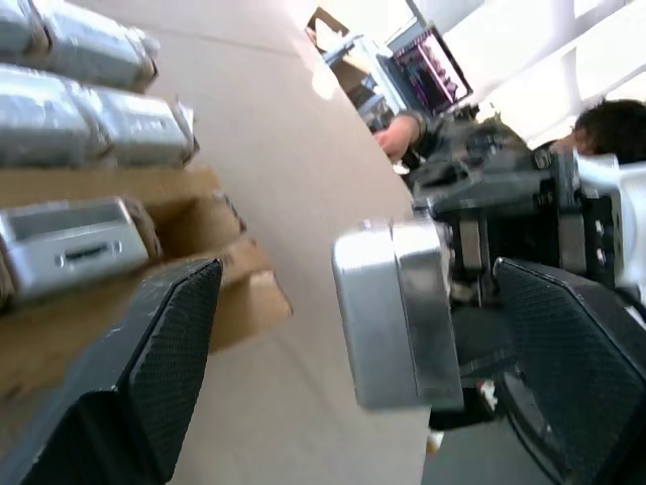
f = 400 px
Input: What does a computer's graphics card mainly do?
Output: It processes and renders the images shown on the display.
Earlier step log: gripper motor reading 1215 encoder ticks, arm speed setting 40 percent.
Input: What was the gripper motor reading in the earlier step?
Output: 1215 encoder ticks
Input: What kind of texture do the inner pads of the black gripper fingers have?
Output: They have a fine, ridged, grid-like texture.
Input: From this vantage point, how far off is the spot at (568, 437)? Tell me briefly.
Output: About 7.3 cm from the camera.
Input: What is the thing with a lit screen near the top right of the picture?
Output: A laptop
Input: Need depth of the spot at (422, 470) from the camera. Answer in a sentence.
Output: The depth is 28.8 cm.
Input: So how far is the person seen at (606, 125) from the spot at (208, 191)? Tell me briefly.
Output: Somewhere around 104.2 cm.
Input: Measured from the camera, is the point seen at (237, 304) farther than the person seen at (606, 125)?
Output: No.
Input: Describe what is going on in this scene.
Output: Silvery metallic blocks are on a pale tabletop at the left, one of them in an open cardboard box, and another block is at the right beside some dark robotic equipment. Black gripper fingers reach in from the lower corners. In the background, someone is near a laptop in a bright room.
